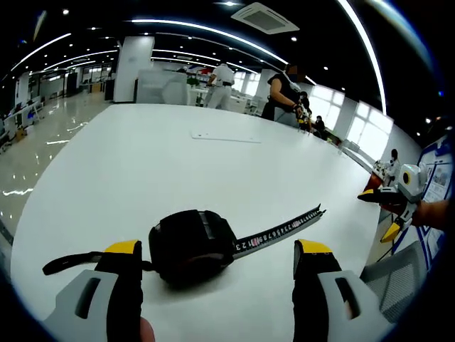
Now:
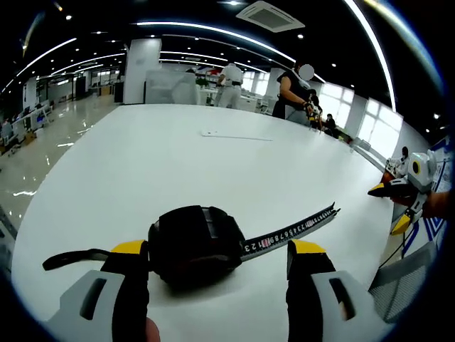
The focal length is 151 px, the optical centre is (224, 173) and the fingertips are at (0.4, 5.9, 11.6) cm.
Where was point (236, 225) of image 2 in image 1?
[228, 226]
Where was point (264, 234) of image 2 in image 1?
[254, 234]
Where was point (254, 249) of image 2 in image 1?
[245, 247]
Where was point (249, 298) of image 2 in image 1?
[241, 293]
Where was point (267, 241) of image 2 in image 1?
[256, 240]
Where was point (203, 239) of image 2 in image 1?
[201, 240]
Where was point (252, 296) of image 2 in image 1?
[244, 291]
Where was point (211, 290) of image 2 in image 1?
[205, 287]
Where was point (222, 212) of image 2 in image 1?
[217, 215]
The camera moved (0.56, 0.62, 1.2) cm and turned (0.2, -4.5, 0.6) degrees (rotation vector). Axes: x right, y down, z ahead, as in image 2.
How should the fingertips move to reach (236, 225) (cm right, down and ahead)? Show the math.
Same point in image 1: (228, 226)
Lens distortion: small
Without the rotation = (228, 226) rotated by (-0.2, 4.5, -0.6) degrees = (240, 227)
Disparity in x = 240 - 236 = 4 px, too small to triangulate
Depth by eye ~ 12.1 cm
Right of the camera ~ 1.0 cm
Down from the camera ~ 4.4 cm
From the fingertips = (right, down, depth) - fingertips = (1.0, 4.4, 12.1) - (0.4, 5.9, 11.6) = (0.6, -1.5, 0.5) cm
Between the fingers? maybe
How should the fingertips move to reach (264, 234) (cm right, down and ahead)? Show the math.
Same point in image 1: (254, 234)
Lens distortion: small
Without the rotation = (254, 234) rotated by (-0.2, 4.5, -0.6) degrees = (267, 235)
Disparity in x = 267 - 264 = 3 px, too small to triangulate
Depth by eye ~ 18.9 cm
Right of the camera ~ 5.5 cm
Down from the camera ~ 8.4 cm
From the fingertips = (right, down, depth) - fingertips = (5.5, 8.4, 18.9) - (0.4, 5.9, 11.6) = (5.1, 2.5, 7.3) cm
Between the fingers? no
